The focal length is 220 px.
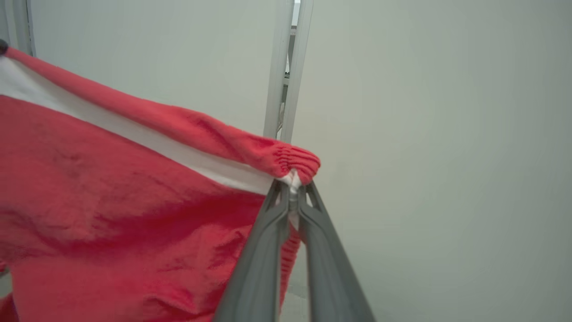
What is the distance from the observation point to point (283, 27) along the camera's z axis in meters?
0.536

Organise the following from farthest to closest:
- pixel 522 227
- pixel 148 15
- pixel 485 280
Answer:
pixel 148 15
pixel 485 280
pixel 522 227

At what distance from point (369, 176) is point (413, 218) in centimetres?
15.1

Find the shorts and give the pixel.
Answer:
[111, 188]

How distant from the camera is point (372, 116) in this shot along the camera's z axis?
51.5 centimetres

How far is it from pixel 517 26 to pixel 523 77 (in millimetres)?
94

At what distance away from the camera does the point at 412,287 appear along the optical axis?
587mm

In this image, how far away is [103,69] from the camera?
0.711 m

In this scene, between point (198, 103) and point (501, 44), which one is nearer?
point (501, 44)

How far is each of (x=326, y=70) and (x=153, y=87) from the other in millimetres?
529

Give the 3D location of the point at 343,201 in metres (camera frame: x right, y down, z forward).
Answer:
(0.152, 0.110, 0.586)

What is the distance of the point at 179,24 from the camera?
60.8 cm

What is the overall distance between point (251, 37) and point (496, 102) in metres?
0.568

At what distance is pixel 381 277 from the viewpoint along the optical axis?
1.981 ft

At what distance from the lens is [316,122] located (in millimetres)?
557

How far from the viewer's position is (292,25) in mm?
540

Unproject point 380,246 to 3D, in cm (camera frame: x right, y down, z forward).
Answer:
(25.1, 23.2, 58.5)

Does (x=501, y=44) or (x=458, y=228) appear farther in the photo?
(x=458, y=228)
